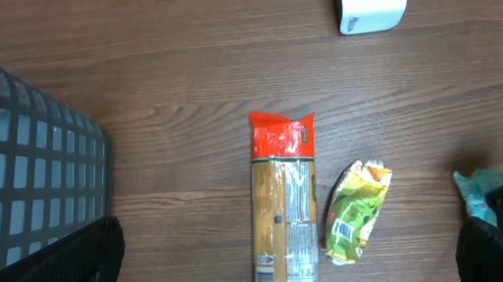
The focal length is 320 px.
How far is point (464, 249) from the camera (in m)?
0.085
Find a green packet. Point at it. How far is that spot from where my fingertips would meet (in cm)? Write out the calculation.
Where the fingertips would meet: pixel (281, 234), depth ≈ 9.5 cm
Green packet: pixel (360, 191), depth ≈ 40.3 cm
Ahead = object depth - fingertip depth = 40.3 - 9.5 = 30.8 cm
Right of the fingertips ≈ 9.7 cm
Down from the fingertips ≈ 5.4 cm
Total distance = √(ahead² + right² + down²) = √(30.8² + 9.7² + 5.4²) = 32.7 cm
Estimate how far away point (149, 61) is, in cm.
48.4
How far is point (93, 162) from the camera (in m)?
0.388
